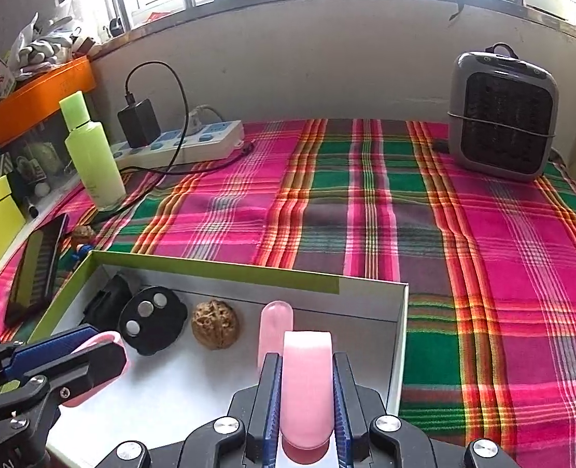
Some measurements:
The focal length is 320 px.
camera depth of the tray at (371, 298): 7 inches
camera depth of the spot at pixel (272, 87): 20 inches
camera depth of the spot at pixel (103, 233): 12 inches
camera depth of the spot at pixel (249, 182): 13 inches
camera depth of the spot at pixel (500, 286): 7 inches
